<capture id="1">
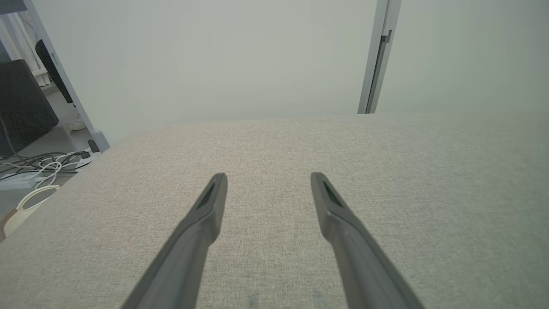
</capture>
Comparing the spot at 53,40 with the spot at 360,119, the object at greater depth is the spot at 53,40.
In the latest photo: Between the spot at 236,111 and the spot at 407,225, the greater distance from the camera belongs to the spot at 236,111.
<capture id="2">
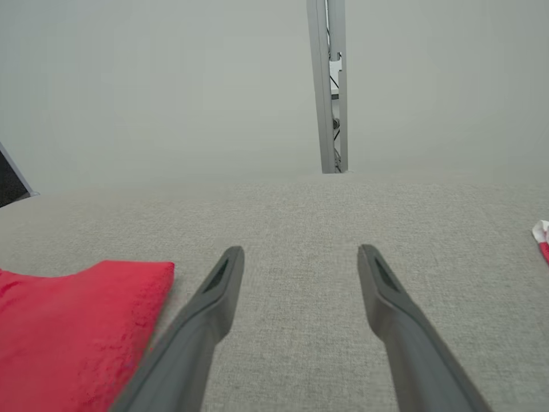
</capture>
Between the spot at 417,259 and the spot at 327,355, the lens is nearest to the spot at 327,355.
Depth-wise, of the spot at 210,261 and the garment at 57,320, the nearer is the garment at 57,320.
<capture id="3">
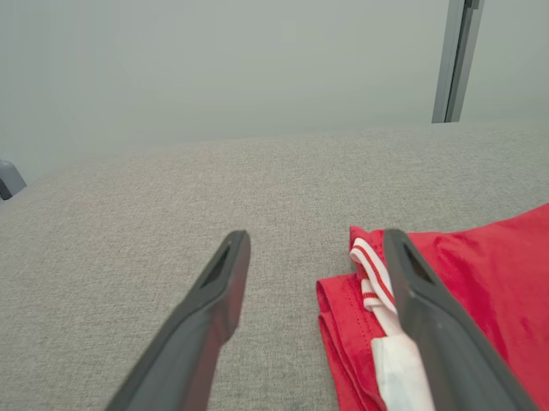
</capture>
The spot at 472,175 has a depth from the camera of 280 mm.
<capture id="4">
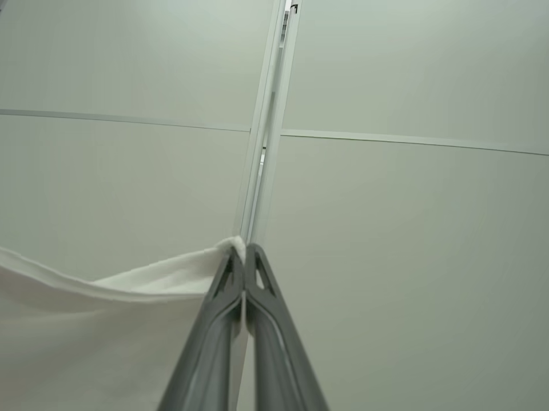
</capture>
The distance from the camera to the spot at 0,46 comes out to 820 mm.
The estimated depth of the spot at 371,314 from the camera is 585 mm.
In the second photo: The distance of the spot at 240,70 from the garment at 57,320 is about 605 mm.
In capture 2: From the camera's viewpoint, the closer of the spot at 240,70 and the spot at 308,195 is the spot at 308,195.
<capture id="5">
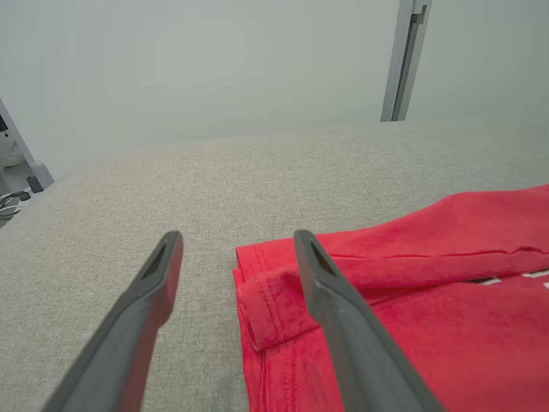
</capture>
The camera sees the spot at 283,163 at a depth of 338 mm.
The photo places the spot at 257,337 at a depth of 147 mm.
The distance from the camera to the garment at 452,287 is 176 mm.
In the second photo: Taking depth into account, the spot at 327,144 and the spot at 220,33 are 330 mm apart.
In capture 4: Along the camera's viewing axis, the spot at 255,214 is 657 mm out.
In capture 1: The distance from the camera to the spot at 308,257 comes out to 179 mm.
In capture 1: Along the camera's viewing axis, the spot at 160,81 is 673 mm out.
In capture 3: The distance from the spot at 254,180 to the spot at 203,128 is 457 mm.
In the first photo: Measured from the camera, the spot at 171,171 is 293 mm away.
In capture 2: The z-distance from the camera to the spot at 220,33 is 635 mm.
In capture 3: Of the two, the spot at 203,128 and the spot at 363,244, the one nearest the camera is the spot at 363,244.
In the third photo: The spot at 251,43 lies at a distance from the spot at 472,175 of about 510 mm.
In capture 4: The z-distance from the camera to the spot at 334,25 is 810 mm.
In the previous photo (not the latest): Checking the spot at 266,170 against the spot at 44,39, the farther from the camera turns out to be the spot at 44,39.
